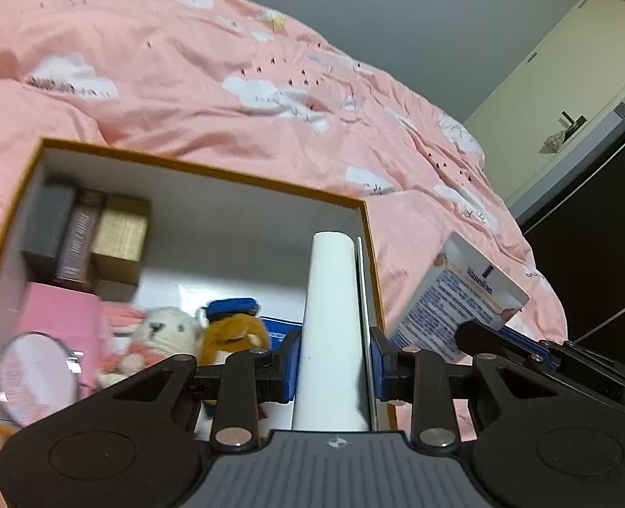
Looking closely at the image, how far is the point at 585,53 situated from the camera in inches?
59.49

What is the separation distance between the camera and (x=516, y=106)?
2024 millimetres

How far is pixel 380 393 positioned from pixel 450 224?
1.985ft

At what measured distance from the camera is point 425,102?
1.095 meters

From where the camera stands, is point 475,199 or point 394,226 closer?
point 394,226

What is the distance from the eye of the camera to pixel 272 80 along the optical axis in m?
0.625

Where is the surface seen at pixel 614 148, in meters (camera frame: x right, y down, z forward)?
(1.806, -0.651, 1.436)

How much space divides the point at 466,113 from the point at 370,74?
1.777 meters

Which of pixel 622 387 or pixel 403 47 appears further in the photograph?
pixel 403 47

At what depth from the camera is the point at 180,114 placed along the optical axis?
425 mm

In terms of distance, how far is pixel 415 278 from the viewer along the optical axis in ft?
1.260

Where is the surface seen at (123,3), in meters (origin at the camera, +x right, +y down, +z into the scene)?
(-0.355, -0.454, 0.440)

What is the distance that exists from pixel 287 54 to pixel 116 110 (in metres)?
0.534

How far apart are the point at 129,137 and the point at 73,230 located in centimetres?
20.2

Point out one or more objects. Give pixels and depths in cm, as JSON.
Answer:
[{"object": "white booklet", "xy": [333, 315], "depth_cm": 13.8}, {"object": "Vaseline tube", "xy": [456, 301], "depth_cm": 17.9}, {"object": "blue cap", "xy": [232, 307], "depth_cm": 26.8}, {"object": "orange box", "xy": [186, 170], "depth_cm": 26.0}, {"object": "pink bed cover", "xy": [242, 82], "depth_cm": 56.8}]

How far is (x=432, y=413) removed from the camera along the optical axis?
67 mm

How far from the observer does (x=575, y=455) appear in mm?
42

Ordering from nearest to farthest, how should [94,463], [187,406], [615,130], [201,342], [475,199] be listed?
[94,463] < [187,406] < [201,342] < [475,199] < [615,130]
